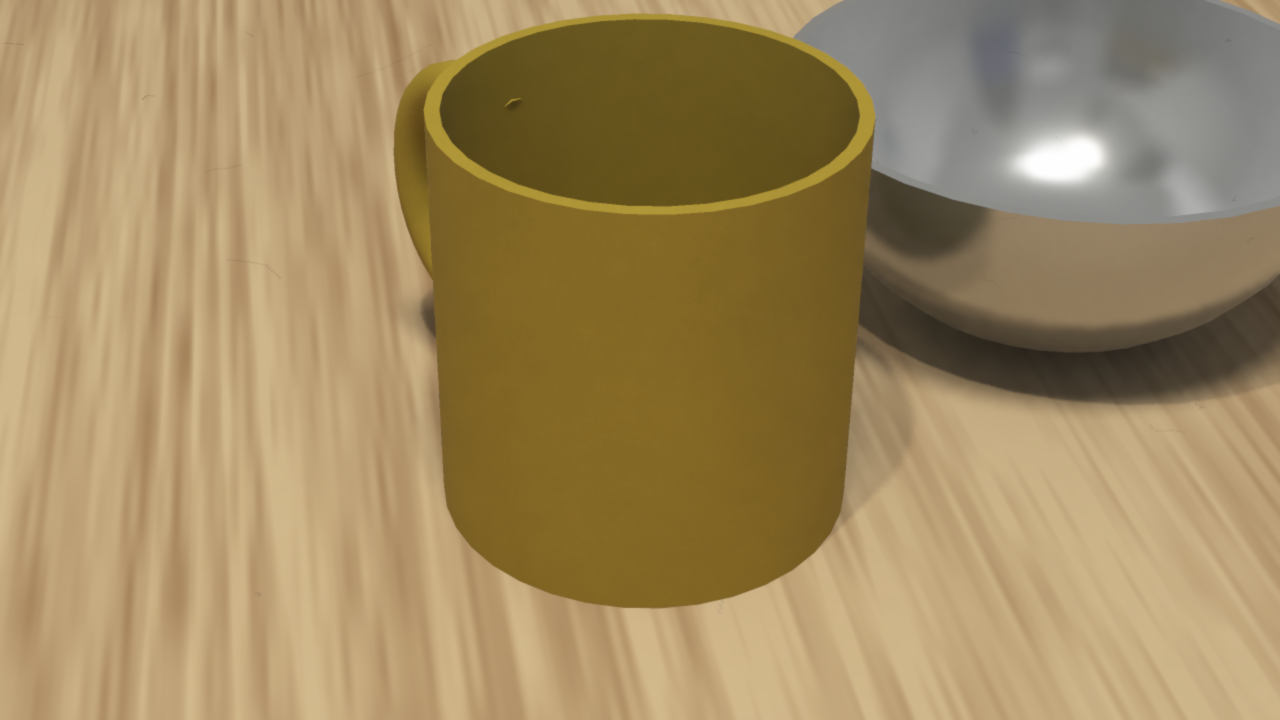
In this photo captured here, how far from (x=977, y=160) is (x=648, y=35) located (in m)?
0.145

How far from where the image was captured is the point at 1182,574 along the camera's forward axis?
1.355 ft

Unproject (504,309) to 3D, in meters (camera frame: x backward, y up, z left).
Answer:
(-0.374, 0.009, 0.025)

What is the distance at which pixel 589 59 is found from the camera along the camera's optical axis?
425 mm

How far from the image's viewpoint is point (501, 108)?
16.47 inches

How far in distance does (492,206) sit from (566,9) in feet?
0.987

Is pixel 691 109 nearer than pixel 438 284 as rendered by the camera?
No

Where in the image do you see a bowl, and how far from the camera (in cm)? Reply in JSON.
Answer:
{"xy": [1067, 148], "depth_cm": 53.9}

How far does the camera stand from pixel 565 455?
1.262 feet

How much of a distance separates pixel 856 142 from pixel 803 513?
0.079 metres

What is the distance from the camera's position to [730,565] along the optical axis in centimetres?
40.0

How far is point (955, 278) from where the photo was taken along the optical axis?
0.444 m

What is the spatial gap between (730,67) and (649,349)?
8.5cm

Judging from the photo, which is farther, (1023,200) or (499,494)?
(1023,200)

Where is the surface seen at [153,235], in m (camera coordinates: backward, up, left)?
(-0.525, 0.033, 0.128)

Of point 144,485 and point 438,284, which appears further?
point 144,485

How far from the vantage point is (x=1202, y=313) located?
451 mm

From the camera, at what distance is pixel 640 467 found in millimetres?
383
